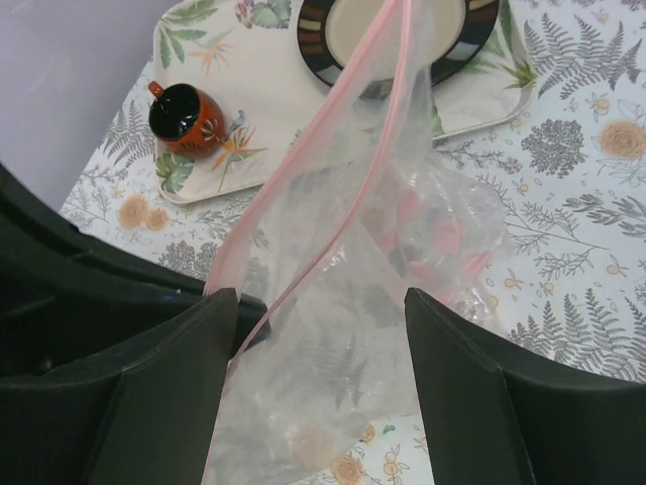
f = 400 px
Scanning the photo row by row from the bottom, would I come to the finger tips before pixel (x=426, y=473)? No.
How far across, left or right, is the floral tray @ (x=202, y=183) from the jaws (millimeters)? Left by 151 millimeters.
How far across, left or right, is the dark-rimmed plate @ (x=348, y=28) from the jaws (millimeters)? Right by 30 millimeters.
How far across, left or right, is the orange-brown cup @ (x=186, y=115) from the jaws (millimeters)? Left by 168 millimeters.
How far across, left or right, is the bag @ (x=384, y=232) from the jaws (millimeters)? Right by 64 millimeters.
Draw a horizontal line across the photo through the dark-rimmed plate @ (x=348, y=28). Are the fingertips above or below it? Below.
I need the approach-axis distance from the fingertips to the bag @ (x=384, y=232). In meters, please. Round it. ~0.20 meters.
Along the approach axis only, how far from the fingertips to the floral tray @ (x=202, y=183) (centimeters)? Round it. ~30 centimeters.
